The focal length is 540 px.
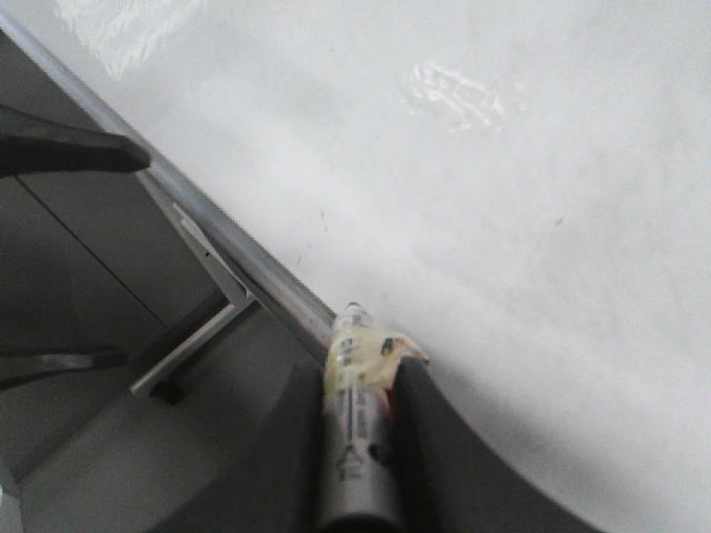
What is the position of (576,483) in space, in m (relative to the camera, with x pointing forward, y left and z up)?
(0.214, -0.084, -0.089)

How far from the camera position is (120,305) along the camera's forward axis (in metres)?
1.106

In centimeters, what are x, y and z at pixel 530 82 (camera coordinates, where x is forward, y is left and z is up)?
(20.8, -6.5, 6.5)

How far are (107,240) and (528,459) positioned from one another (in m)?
0.919

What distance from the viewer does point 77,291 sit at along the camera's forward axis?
1.020 metres

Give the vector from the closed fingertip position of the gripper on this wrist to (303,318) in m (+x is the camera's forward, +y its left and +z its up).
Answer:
(0.183, 0.032, -0.003)

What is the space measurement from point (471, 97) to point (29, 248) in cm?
89.7

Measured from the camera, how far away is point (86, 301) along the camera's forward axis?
104.5cm

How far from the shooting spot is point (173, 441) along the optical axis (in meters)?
1.237

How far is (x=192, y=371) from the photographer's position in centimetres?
130.5

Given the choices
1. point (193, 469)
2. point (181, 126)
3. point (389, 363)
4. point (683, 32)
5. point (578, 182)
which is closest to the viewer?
point (389, 363)

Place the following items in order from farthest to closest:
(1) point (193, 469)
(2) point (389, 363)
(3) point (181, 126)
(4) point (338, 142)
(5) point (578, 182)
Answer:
1. (1) point (193, 469)
2. (3) point (181, 126)
3. (4) point (338, 142)
4. (5) point (578, 182)
5. (2) point (389, 363)

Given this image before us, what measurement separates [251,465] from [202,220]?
30.4cm

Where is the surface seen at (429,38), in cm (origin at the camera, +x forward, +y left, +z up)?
(23.4, -3.0, 9.3)

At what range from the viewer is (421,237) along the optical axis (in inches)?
9.78

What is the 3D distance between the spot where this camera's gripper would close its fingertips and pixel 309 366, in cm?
1.7

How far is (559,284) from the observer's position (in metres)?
0.209

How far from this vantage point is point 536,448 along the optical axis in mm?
223

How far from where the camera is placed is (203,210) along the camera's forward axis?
0.360 metres

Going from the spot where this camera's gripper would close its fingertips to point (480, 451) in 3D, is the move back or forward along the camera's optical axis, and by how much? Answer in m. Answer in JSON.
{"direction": "back", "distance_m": 0.039}

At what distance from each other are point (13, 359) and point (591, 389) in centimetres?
20.6

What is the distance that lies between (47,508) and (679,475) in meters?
1.427

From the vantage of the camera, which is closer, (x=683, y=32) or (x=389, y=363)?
(x=389, y=363)

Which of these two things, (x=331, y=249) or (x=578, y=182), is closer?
(x=578, y=182)

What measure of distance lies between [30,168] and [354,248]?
0.469 feet

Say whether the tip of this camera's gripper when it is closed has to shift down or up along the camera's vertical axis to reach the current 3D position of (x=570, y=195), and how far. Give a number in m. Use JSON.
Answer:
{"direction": "up", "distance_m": 0.054}

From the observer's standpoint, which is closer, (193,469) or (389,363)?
(389,363)
